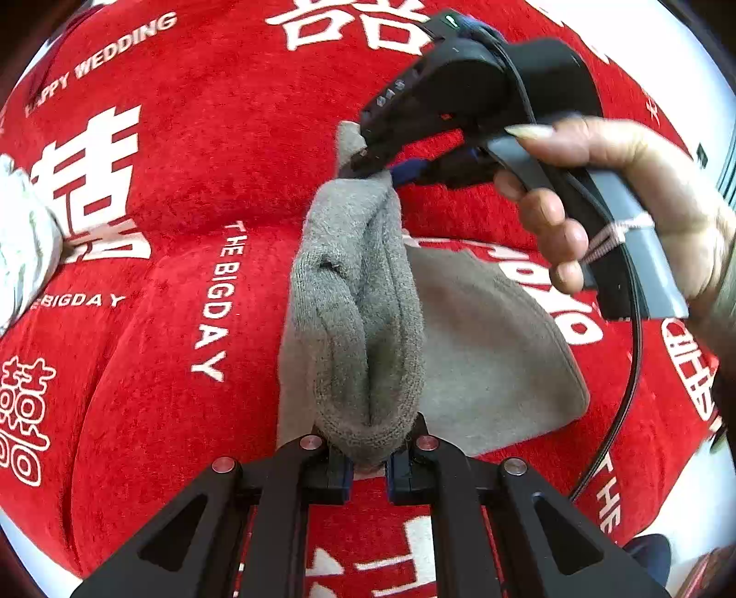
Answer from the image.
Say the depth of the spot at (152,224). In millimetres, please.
331 millimetres

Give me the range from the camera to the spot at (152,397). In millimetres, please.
190 millimetres

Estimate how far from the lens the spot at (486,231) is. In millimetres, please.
425 millimetres

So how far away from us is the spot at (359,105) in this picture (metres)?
0.290 metres

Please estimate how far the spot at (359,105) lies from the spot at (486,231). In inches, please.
11.0 inches

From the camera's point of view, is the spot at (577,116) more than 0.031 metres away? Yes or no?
yes

